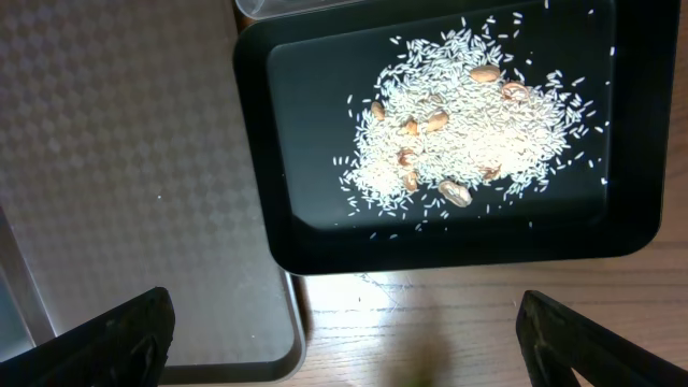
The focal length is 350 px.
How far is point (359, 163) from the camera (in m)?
0.28
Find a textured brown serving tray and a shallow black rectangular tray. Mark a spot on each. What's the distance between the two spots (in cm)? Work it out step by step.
Textured brown serving tray: at (130, 140), depth ≈ 30.6 cm
Shallow black rectangular tray: at (296, 219), depth ≈ 30.5 cm
Difference in the image plane ≈ 16.2 cm
Depth difference = 30.6 - 30.5 = 0.1 cm
Straight-line distance = √(difference in the image plane² + depth difference²) = √(16.2² + 0.1²) = 16.2 cm
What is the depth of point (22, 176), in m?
0.33
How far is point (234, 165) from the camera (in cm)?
29.8
